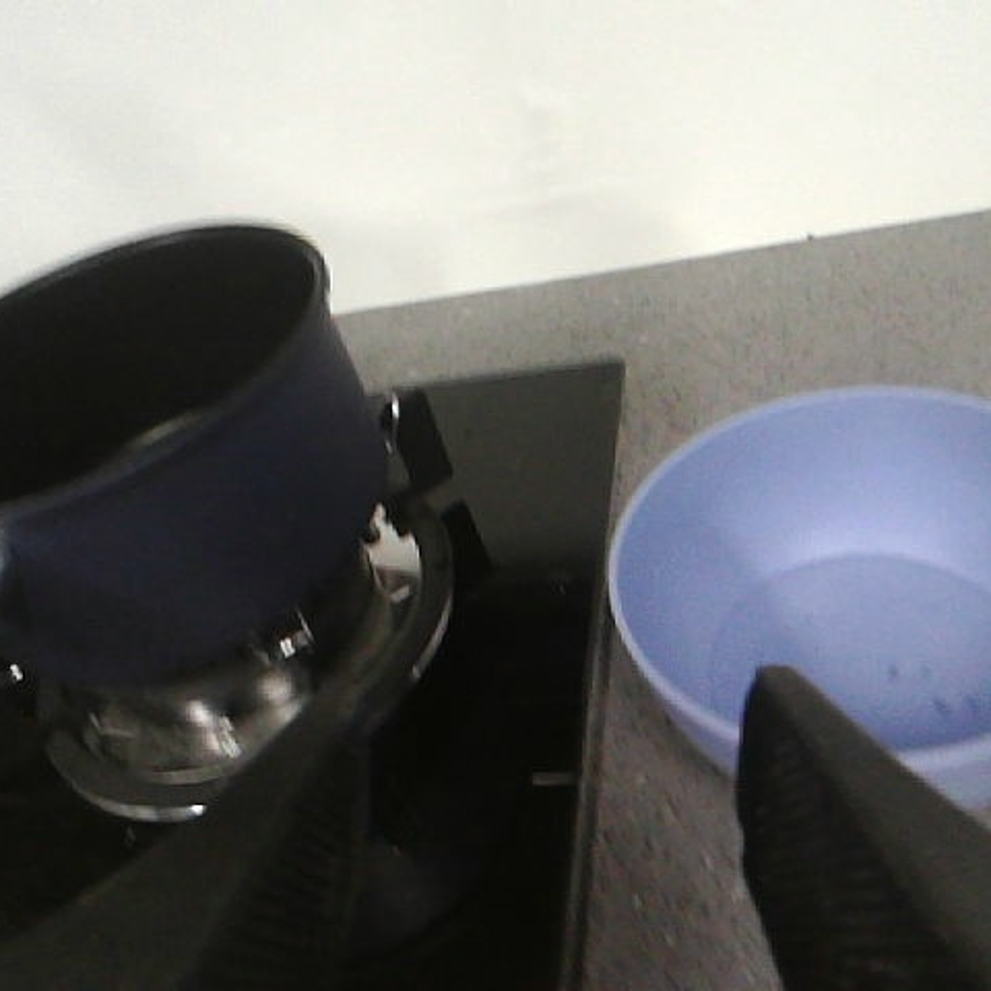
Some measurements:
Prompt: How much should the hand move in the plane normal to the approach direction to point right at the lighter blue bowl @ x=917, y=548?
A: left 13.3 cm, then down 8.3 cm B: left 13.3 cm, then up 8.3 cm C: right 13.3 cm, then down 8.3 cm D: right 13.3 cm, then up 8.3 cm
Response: C: right 13.3 cm, then down 8.3 cm

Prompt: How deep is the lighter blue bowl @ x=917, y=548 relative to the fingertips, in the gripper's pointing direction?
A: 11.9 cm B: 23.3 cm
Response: B: 23.3 cm

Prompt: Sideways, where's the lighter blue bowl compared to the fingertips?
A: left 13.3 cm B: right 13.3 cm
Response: B: right 13.3 cm

